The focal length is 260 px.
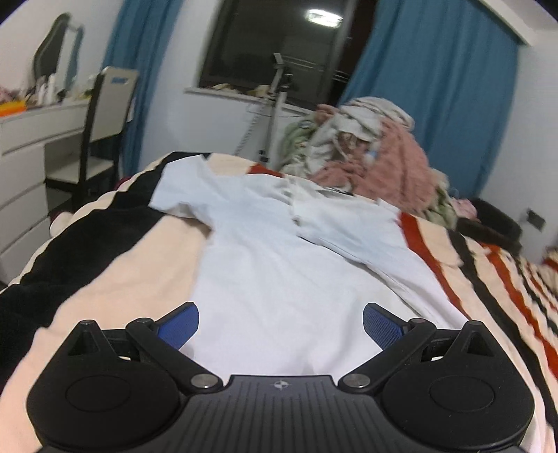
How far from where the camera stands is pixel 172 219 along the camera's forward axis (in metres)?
0.36

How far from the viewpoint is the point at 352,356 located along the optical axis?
23.9 centimetres

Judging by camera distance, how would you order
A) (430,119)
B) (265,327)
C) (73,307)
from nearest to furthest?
(73,307) < (265,327) < (430,119)

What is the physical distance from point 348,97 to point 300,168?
64.4cm

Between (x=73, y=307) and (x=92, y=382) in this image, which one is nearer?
(x=92, y=382)

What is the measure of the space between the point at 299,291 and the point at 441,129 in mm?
1848

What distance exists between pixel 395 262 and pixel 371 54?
1537 mm

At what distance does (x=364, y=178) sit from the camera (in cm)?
113.9

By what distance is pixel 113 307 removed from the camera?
0.20 meters

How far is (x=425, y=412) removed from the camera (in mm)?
44

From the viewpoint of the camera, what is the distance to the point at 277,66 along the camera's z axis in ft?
3.85

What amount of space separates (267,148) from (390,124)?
0.69 m

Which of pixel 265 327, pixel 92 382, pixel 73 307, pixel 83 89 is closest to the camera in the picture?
pixel 92 382

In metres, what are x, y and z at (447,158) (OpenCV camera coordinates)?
(1.262, -0.640, 1.584)

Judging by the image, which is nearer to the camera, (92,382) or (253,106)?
(92,382)

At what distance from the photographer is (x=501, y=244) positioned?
44.33 inches

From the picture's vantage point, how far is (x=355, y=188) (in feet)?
3.78

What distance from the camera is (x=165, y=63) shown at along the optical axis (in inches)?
53.63

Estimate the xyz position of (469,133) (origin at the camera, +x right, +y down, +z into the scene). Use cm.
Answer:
(145.6, -84.3, 146.0)

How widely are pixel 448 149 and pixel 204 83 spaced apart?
183.0 centimetres

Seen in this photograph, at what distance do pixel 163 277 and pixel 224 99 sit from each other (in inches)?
63.79

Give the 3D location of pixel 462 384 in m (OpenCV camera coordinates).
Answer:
(0.049, 0.038, 0.049)

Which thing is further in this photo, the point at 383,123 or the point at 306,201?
the point at 383,123
